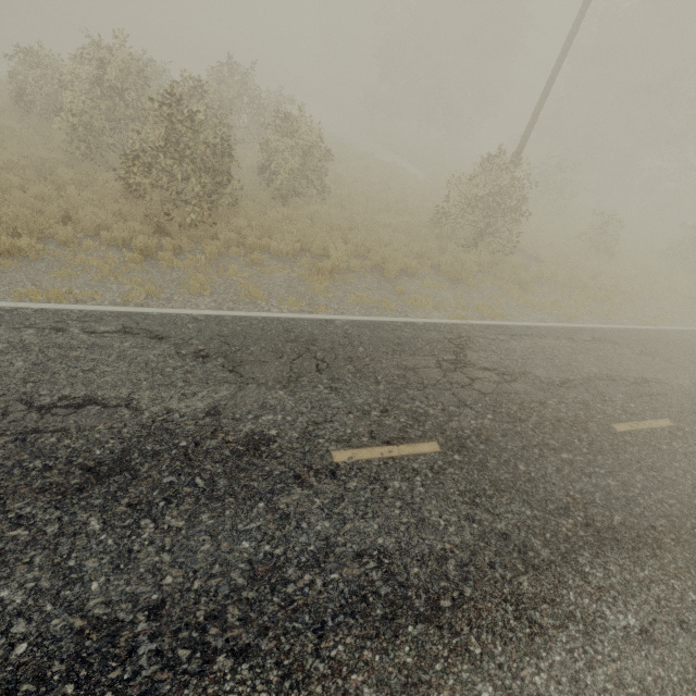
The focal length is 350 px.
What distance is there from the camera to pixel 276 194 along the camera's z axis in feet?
41.9

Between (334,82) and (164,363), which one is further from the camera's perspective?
(334,82)

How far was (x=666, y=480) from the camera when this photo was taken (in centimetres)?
615

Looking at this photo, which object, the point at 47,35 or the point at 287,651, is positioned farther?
the point at 47,35

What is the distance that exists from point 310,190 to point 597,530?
13628mm

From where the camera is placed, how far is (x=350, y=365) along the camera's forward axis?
666cm

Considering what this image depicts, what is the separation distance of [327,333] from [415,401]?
2.36 meters

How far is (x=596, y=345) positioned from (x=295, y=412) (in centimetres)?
883

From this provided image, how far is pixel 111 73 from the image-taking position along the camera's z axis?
10.6 m

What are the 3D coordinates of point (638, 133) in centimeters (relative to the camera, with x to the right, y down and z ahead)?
(1850, -1366, 2212)

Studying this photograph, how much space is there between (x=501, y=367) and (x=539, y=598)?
453cm

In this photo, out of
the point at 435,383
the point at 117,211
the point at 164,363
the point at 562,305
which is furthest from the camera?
the point at 562,305

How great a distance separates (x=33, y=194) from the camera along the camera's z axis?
9.08 m

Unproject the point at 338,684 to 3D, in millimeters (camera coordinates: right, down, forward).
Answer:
(-86, 3128, 3234)

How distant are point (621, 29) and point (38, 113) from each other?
3342cm

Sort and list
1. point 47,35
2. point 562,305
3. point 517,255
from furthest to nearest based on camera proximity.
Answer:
1. point 47,35
2. point 517,255
3. point 562,305

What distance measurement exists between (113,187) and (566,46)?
15072 mm

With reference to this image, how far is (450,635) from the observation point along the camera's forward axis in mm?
3715

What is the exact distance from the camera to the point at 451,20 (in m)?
28.1

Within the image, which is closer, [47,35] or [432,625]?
[432,625]
